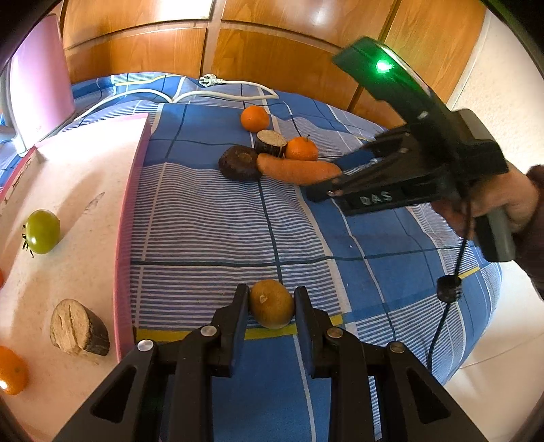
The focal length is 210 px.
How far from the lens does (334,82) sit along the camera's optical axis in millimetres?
389

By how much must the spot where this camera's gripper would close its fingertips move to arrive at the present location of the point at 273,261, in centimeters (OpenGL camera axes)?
(0.3, 1.8, -1.2)

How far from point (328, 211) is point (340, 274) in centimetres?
6.8

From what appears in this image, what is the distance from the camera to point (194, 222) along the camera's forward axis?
0.146m

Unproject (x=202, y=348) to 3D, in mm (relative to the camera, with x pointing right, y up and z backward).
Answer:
(-25, -41, -67)

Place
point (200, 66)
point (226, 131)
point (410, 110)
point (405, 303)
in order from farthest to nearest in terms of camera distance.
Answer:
point (200, 66)
point (226, 131)
point (405, 303)
point (410, 110)

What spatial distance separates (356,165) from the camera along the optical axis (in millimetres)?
189

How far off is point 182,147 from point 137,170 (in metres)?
0.073

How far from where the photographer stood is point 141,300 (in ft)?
0.335

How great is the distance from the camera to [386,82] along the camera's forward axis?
0.070 meters

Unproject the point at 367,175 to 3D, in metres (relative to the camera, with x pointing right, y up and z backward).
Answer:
(0.066, 0.042, -0.127)

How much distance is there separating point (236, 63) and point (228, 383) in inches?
19.94

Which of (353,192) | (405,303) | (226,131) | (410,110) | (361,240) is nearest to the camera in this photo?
(410,110)

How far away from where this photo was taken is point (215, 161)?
0.196 metres

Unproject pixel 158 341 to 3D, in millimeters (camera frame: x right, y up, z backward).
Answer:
(-61, -57, -92)

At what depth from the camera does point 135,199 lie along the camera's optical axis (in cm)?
14.1

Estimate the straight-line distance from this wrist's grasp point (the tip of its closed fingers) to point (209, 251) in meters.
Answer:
0.048

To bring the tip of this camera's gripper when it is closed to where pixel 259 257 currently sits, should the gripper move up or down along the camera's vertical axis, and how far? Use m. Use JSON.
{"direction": "up", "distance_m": 0.021}

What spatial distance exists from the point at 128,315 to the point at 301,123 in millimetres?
331

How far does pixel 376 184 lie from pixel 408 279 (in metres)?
0.109

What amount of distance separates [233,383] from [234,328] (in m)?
0.041

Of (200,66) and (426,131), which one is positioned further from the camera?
(200,66)

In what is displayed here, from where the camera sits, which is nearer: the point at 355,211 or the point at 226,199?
the point at 355,211

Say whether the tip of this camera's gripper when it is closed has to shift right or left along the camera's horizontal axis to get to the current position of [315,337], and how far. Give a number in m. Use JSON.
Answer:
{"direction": "right", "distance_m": 0.018}

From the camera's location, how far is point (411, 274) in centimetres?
16.7

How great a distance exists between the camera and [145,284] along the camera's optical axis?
0.356 ft

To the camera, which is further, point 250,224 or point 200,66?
point 200,66
